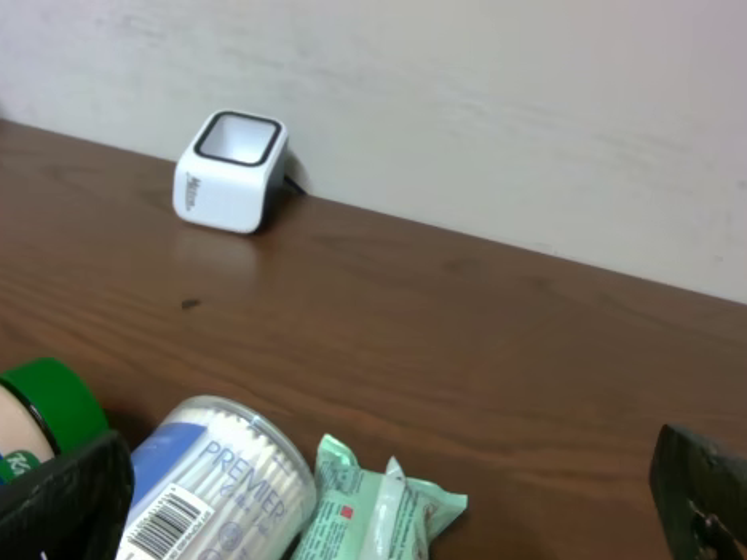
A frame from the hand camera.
end effector tip to the cotton-swab tub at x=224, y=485 distance: 12.1 centimeters
the white cube scanner L/R of the jaws: Left
wrist image vertical delta from the tool axis to the mint wipes pack: 12.4 centimeters down
fingertip plane to the white cube scanner: 41.3 centimeters
